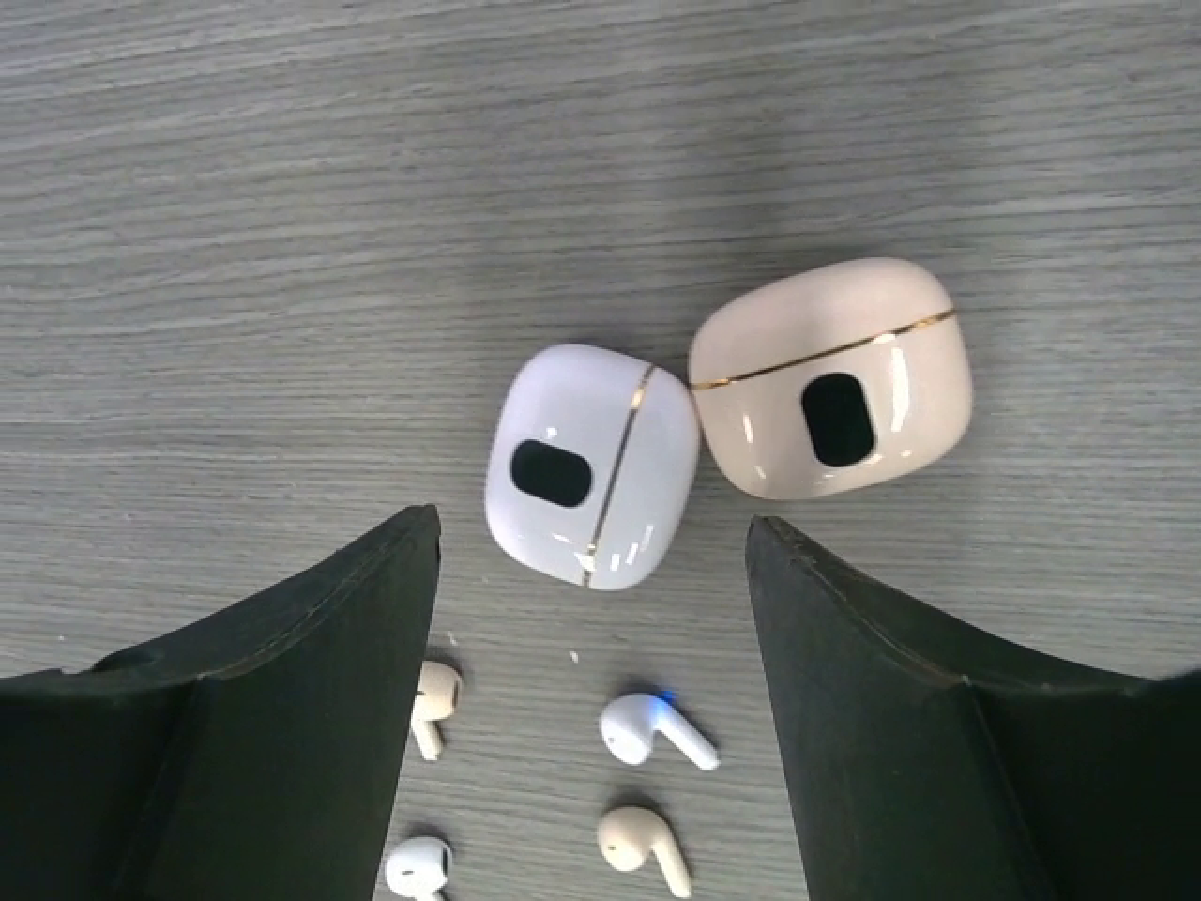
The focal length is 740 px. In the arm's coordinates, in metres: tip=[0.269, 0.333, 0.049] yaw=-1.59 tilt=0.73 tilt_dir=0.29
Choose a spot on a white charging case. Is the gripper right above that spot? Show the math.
White charging case: pixel (597, 432)
Going straight down, the gripper lands at: (600, 526)
Gap right in the image ≈ -0.001 m
Gap up in the image ≈ 0.020 m
Image right, in the arm's axes = (cos(yaw), sin(yaw)) = (cos(-1.59), sin(-1.59)) = (-0.019, -1.000)
Image up, in the arm's axes = (-sin(yaw), cos(yaw)) = (1.000, -0.019)
Move = gap right × image right + gap up × image up = -0.001 × (-0.019, -1.000) + 0.020 × (1.000, -0.019) = (0.020, 0.001) m
Goal = tip + move = (0.269, 0.333) + (0.020, 0.001) = (0.289, 0.334) m
Length of the move = √(0.020² + 0.001²) = 0.02002 m
Lined up (within 0.02 m)? 0.02002 ≥ 0.02, so no
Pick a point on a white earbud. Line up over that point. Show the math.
White earbud: pixel (631, 717)
Going straight down, the gripper lands at: (600, 526)
Gap right in the image ≈ 0.003 m
Gap up in the image ≈ -0.055 m
Image right, in the arm's axes = (cos(yaw), sin(yaw)) = (cos(-1.59), sin(-1.59)) = (-0.019, -1.000)
Image up, in the arm's axes = (-sin(yaw), cos(yaw)) = (1.000, -0.019)
Move = gap right × image right + gap up × image up = 0.003 × (-0.019, -1.000) + (-0.055) × (1.000, -0.019) = (-0.055, -0.002) m
Goal = tip + move = (0.269, 0.333) + (-0.055, -0.002) = (0.214, 0.331) m
Length of the move = √((-0.055)² + (-0.002)²) = 0.055 m
Already lined up (within 0.02 m)? 0.055 ≥ 0.02, so no
